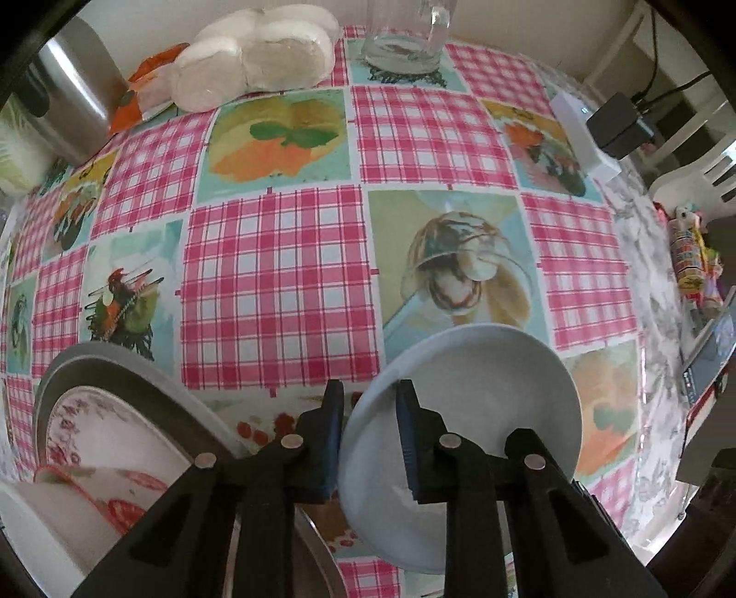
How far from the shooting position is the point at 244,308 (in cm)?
15.5

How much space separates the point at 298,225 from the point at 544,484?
175mm

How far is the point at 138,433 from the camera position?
10.3cm

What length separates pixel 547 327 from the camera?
16.4cm

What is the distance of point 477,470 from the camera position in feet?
0.20

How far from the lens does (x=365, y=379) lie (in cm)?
15.3

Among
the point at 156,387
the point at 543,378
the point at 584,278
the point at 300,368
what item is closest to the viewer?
the point at 156,387

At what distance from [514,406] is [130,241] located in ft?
0.91

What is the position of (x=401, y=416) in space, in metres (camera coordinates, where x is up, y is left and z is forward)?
(-0.038, -0.013, 0.102)

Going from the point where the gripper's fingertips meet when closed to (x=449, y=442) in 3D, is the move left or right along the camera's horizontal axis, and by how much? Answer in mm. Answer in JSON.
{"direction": "right", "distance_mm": 24}

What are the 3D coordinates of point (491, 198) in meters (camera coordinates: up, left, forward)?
(0.085, -0.089, 0.177)

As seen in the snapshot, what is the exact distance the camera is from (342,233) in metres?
0.17

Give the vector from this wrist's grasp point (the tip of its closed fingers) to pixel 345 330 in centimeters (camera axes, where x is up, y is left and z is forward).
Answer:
(2.7, 1.2, 2.6)

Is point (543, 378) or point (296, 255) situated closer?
point (543, 378)

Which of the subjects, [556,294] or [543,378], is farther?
[556,294]

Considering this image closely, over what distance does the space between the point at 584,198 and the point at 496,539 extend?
0.911ft

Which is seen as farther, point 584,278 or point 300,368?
point 584,278

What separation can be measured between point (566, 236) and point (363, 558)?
0.908ft

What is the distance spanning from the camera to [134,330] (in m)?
0.15

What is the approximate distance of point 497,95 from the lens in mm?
204

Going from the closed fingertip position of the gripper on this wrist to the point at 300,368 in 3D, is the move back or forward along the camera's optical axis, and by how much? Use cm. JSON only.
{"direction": "forward", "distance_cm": 2.1}

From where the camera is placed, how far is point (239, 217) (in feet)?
0.54

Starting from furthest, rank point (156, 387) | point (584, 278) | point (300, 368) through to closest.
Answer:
1. point (584, 278)
2. point (300, 368)
3. point (156, 387)

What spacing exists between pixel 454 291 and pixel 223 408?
0.506ft

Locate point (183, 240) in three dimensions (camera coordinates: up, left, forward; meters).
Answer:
(0.051, 0.125, 0.158)

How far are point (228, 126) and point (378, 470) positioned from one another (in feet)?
0.86

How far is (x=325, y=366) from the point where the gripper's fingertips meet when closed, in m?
0.03
